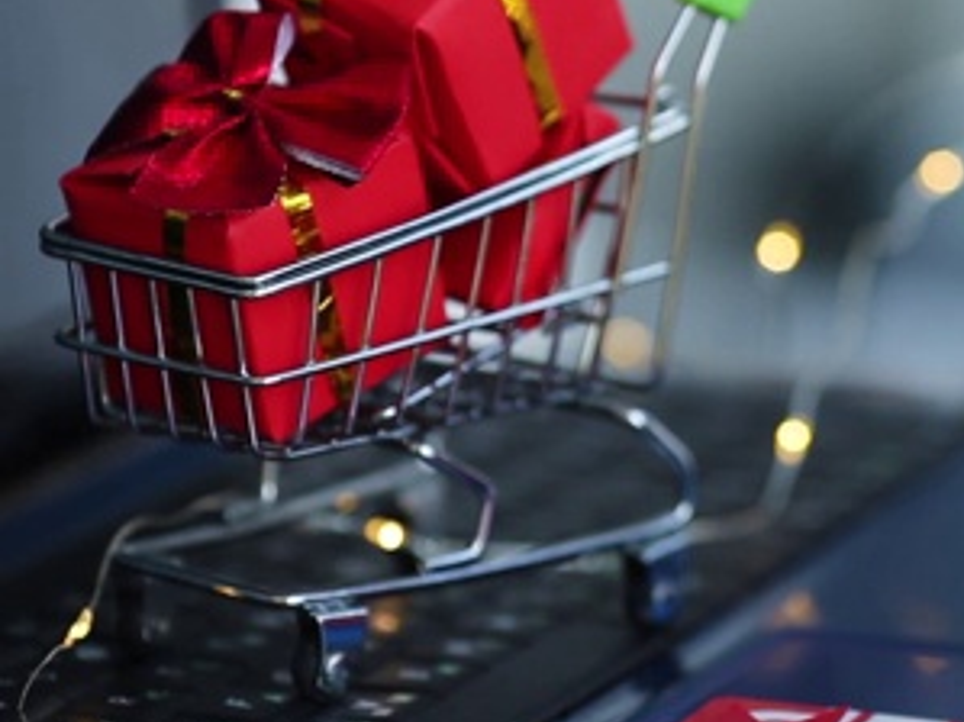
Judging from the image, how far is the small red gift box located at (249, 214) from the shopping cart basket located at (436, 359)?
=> around 6.6 cm
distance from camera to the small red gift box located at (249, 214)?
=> around 64.8 cm
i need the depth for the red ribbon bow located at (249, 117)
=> around 65.8 cm
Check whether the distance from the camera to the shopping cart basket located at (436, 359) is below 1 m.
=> yep
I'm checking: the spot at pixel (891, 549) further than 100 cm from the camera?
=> nope
